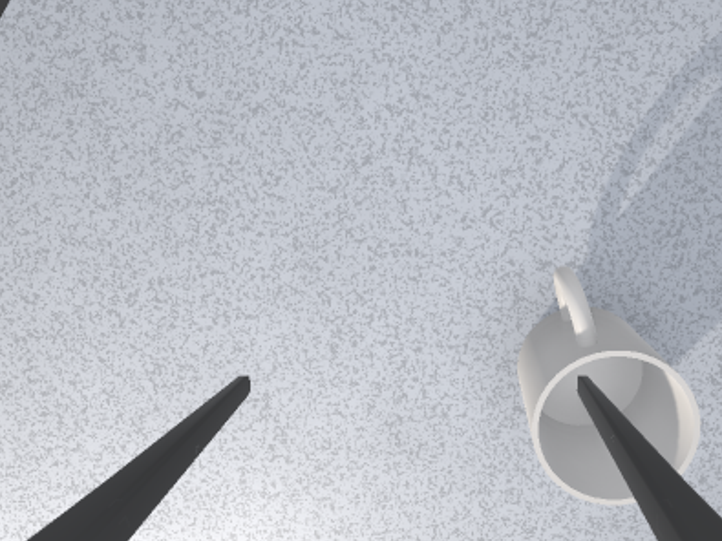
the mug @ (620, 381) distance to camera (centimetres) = 30.2
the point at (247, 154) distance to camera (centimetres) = 32.8
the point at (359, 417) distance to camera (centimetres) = 34.8
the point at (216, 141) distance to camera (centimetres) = 33.0
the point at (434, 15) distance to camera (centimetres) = 28.7
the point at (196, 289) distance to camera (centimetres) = 35.3
